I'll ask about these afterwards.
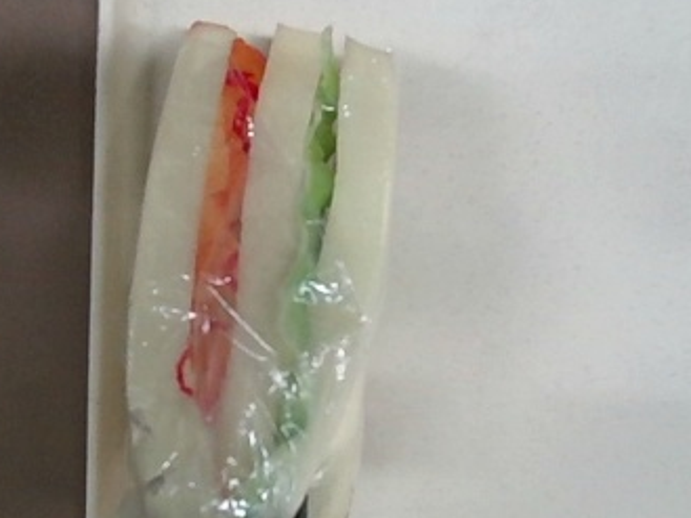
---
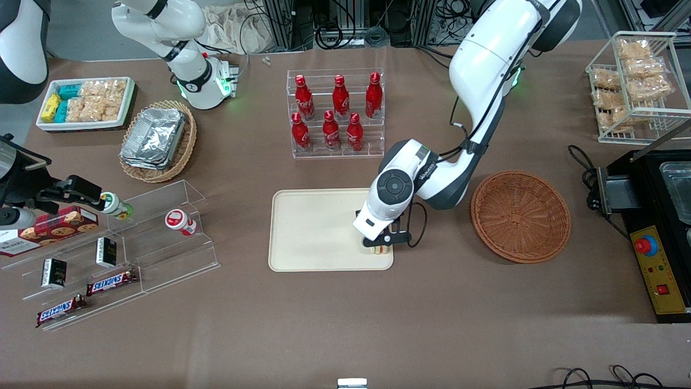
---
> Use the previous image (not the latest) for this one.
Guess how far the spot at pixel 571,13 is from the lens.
about 204 mm
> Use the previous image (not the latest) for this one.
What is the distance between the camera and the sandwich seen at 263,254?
about 143 mm
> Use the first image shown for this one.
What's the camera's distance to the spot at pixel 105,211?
about 210 mm
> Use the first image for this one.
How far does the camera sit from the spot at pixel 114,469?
about 228 mm
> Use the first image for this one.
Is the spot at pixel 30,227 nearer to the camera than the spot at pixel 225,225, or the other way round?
the spot at pixel 225,225
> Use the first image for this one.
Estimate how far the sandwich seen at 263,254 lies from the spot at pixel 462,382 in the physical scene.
about 107 mm
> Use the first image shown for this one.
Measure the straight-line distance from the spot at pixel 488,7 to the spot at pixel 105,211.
about 110 mm
